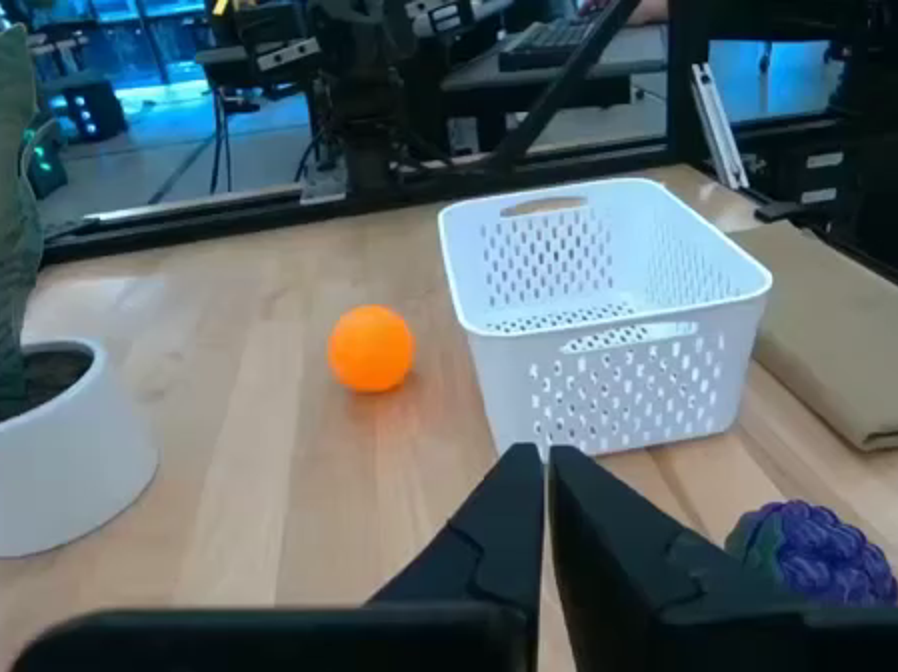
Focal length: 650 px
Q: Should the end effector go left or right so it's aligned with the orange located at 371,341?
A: left
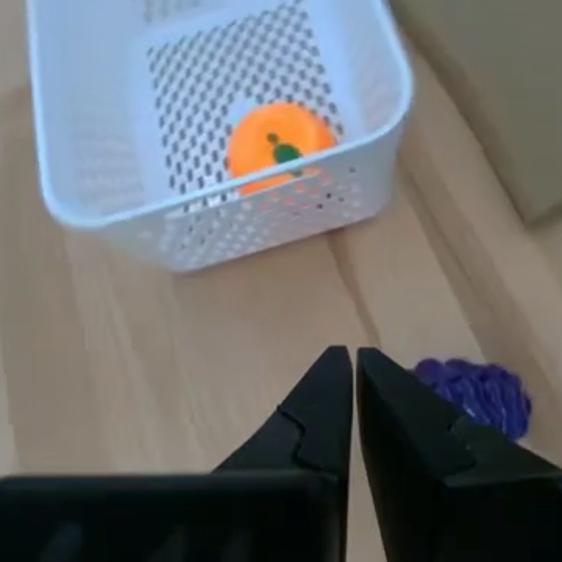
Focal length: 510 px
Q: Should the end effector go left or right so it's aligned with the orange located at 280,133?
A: left
